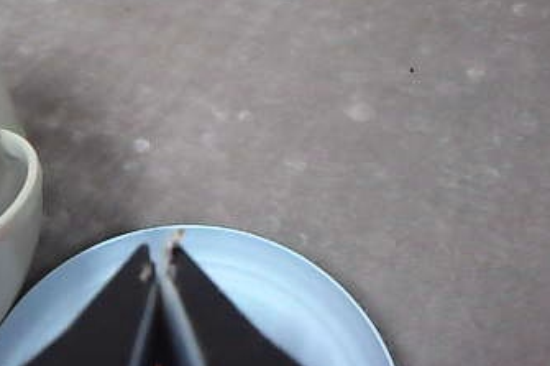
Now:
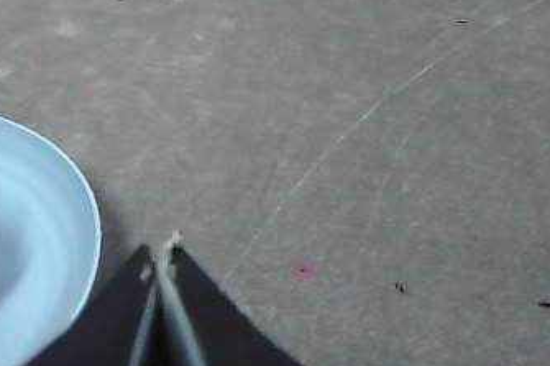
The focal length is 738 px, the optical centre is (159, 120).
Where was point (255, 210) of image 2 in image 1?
out of view
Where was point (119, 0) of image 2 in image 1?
[411, 74]
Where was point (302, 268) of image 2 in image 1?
out of view
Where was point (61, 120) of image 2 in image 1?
[356, 240]
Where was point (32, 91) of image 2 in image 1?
[327, 195]
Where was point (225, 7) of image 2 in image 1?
[527, 96]
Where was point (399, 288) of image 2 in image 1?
out of view
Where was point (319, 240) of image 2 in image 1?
out of view
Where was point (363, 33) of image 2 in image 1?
out of view
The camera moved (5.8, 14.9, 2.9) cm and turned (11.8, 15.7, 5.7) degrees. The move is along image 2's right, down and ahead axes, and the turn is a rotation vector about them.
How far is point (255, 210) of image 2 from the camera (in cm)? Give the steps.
Match in image 1: out of view, so can't triangulate
Estimated depth ≈ 32.4 cm
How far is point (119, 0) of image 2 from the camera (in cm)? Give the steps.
Match in image 1: (411, 74)
Lens distortion: small
With the camera's turn undone = (411, 74) rotated by (-11.8, -15.7, -5.7) degrees = (202, 212)
Parallax in y = 212 − 0 = 212 px
Pixels from centre = 212 − 120 = 92 px
Depth = (focal length × move down − pixels from centre × move ahead) ÷ parallax = (738 × 14.9 − 92 × 2.9) ÷ 212 = (10996.2 − 266.8) ÷ 212 = 10729.4 ÷ 212 = 50.6 cm
